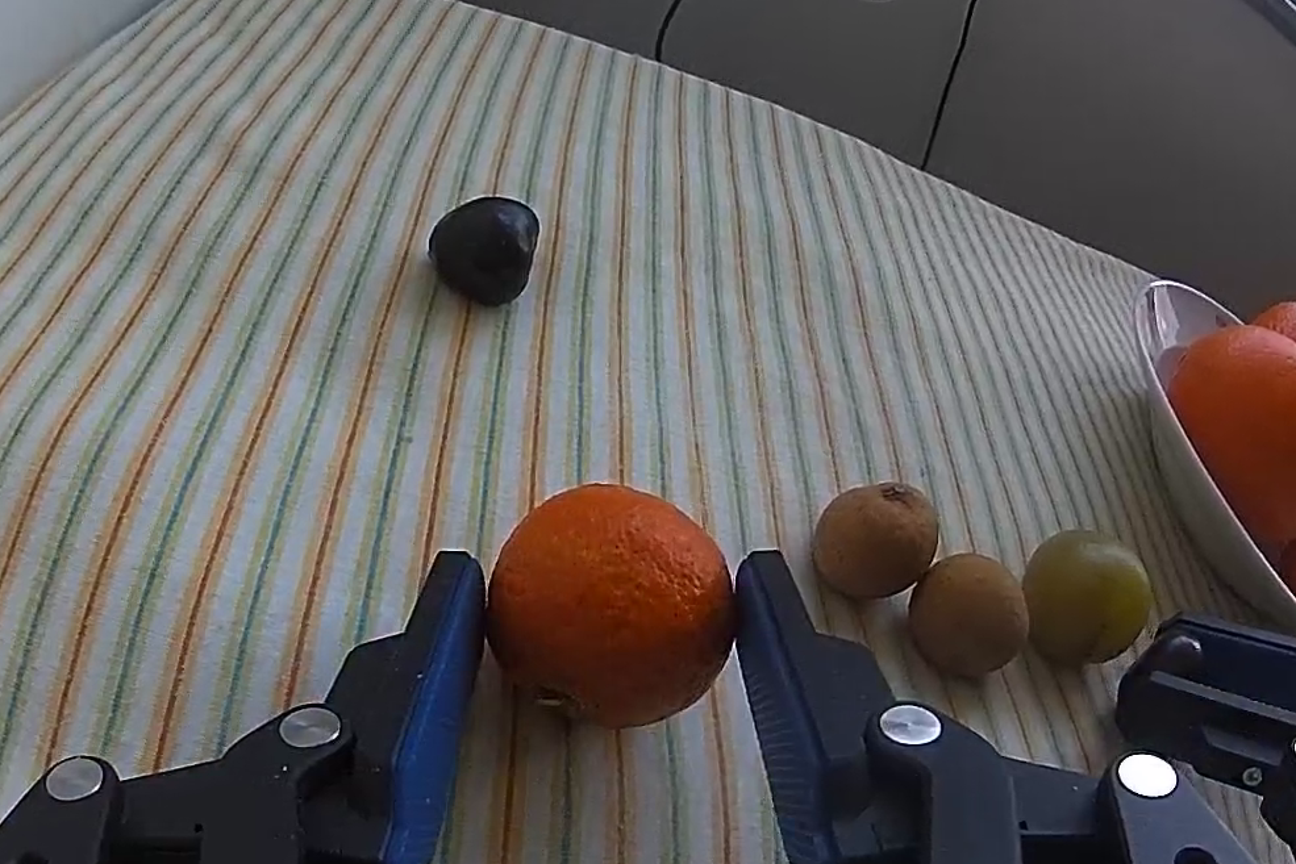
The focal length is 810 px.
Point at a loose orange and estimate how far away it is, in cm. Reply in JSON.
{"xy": [611, 605], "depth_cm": 10.5}
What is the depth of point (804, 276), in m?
0.233
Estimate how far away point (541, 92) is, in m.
0.257
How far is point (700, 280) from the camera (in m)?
0.217
